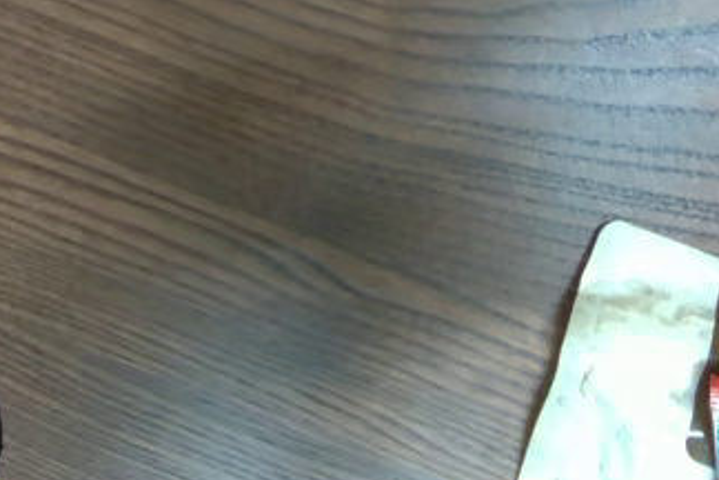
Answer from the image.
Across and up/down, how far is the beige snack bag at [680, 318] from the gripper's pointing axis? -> Right: 4.1 inches, down: 3.1 inches
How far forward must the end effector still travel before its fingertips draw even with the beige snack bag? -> 4.9 inches
